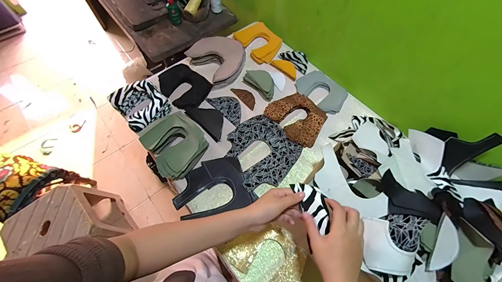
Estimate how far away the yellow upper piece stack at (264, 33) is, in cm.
83.3
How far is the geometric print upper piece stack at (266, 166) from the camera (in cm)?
63.8
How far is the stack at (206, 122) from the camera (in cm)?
69.0
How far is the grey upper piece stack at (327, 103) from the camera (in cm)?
72.9
